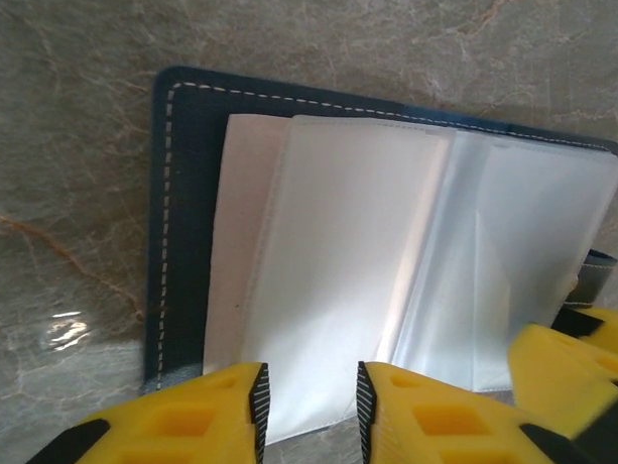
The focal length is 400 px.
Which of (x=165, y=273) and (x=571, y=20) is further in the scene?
(x=571, y=20)

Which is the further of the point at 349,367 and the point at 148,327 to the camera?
the point at 349,367

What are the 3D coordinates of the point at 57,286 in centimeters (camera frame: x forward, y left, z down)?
(8.7, 5.6, 1.2)

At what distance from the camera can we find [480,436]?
60 millimetres

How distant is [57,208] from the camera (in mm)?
81

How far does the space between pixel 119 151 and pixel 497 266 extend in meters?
0.115

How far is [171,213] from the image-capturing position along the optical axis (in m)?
0.089

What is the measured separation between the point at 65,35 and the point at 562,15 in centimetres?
13.1

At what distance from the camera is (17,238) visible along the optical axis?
8.0 cm

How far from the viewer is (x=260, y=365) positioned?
0.282ft

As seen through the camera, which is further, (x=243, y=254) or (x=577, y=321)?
(x=577, y=321)

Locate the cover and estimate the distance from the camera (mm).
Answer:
(181,192), 87 mm

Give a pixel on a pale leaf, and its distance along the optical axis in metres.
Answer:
(242, 241), 0.092 metres

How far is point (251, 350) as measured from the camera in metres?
0.101

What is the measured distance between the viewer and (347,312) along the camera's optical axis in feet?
0.362

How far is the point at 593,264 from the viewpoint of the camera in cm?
14.5

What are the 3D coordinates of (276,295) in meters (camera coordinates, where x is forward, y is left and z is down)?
(0.098, 0.008, 0.016)

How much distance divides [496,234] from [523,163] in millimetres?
23

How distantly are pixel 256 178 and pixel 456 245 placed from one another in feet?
0.220
